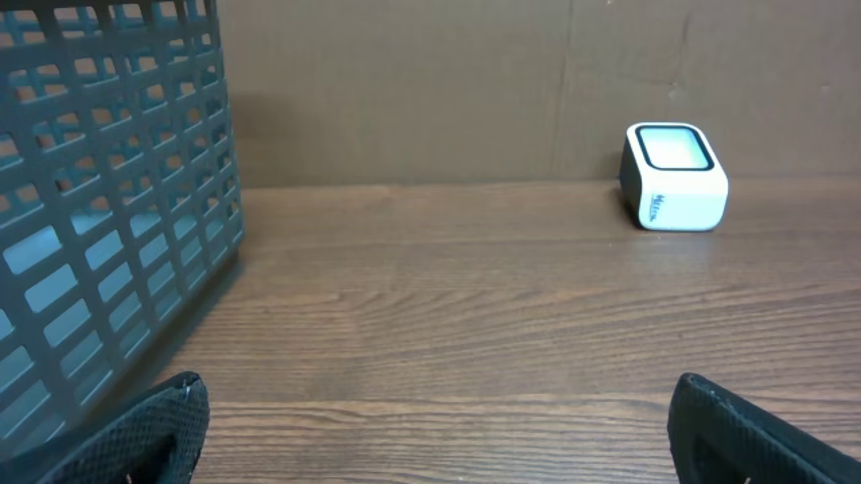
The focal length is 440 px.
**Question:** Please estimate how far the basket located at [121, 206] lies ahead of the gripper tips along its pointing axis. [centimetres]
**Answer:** around 16.8 centimetres

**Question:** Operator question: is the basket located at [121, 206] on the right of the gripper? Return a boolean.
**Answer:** false

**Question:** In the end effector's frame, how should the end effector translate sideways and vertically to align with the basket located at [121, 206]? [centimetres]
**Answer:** 18.3 centimetres left / 2.1 centimetres down

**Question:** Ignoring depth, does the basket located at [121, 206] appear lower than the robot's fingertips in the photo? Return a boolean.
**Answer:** false

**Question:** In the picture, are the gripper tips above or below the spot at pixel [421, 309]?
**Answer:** below

